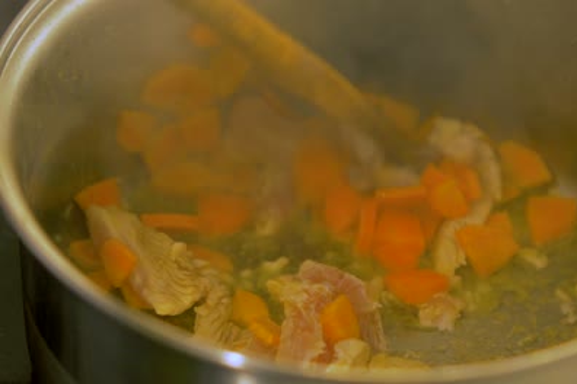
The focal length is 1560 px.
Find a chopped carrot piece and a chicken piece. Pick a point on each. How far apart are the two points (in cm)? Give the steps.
Chopped carrot piece: pixel (179, 88), depth ≈ 49.8 cm
Chicken piece: pixel (488, 175), depth ≈ 51.1 cm
Difference in the image plane ≈ 10.4 cm
Depth difference = 51.1 - 49.8 = 1.3 cm
Total distance = √(difference in the image plane² + depth difference²) = √(10.4² + 1.3²) = 10.5 cm
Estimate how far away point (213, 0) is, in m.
0.459
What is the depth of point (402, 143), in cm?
51.1
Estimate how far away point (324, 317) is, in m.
0.449
